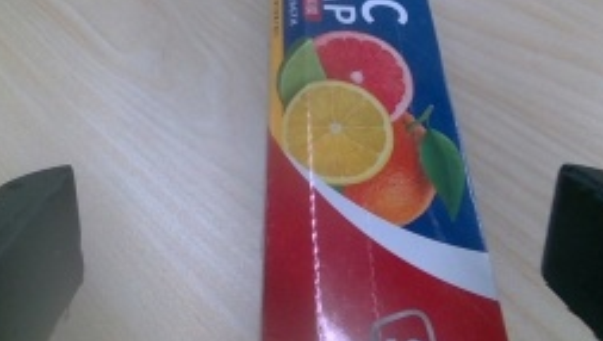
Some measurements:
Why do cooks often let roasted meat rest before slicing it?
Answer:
Resting helps the meat hold on to more of its juices when it's cut.
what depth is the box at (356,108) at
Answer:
5.4 in.
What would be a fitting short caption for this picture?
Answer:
Citrus-decorated package between gripper fingers
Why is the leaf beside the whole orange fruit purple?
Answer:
It's actually green.
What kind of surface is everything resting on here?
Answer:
A pale wood-grain surface
